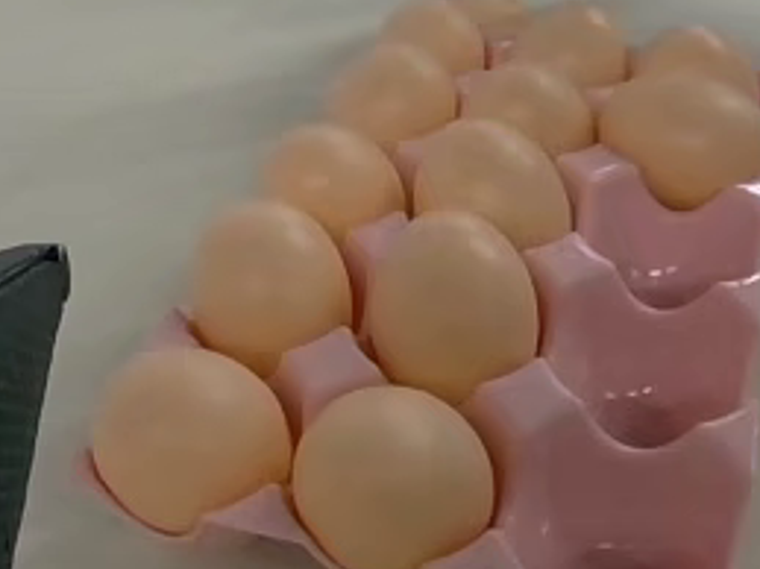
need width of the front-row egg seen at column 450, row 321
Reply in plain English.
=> The breadth of the front-row egg seen at column 450, row 321 is about 3.8 cm.
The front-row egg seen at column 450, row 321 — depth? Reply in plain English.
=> The depth of the front-row egg seen at column 450, row 321 is 25.2 cm.
